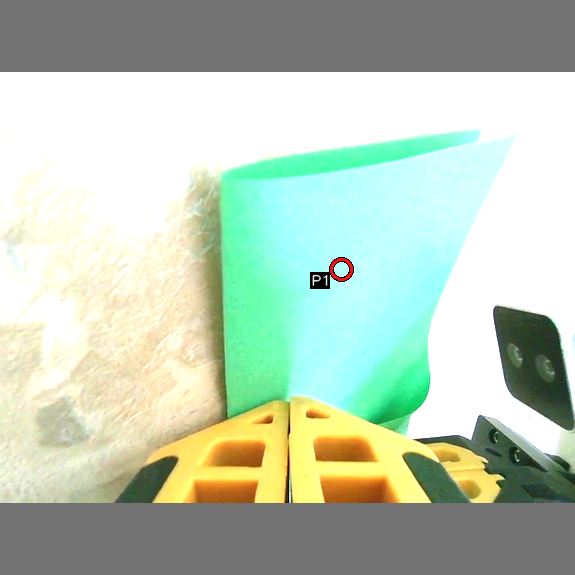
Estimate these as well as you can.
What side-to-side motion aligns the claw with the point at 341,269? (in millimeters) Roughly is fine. Right: 13 mm
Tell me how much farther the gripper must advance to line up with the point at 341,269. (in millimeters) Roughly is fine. ~9 mm
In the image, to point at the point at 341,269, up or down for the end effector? Up
